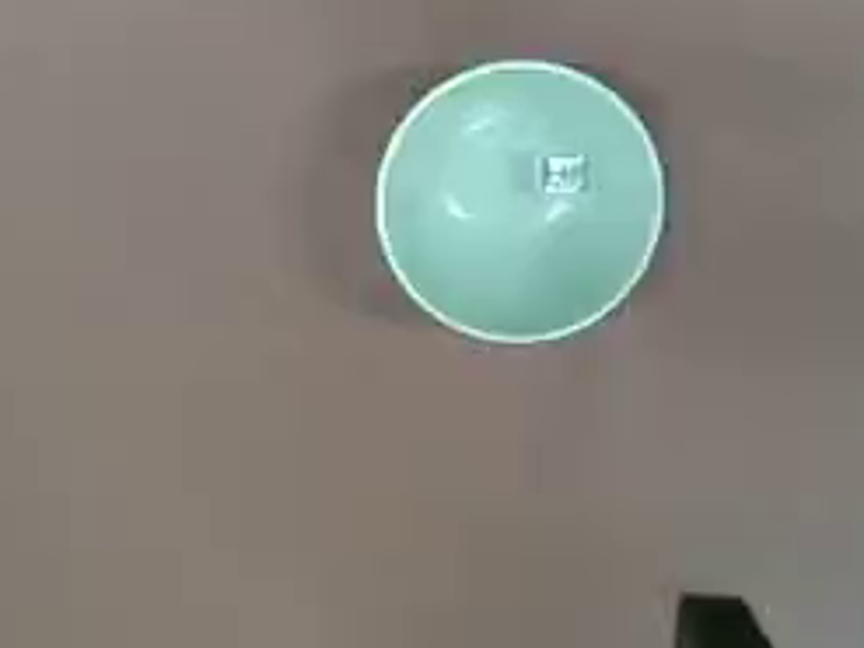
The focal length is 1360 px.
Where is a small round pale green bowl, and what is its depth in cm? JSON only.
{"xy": [526, 190], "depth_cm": 61.2}
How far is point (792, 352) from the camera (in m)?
0.634
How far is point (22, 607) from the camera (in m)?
0.662
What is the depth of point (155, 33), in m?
0.615
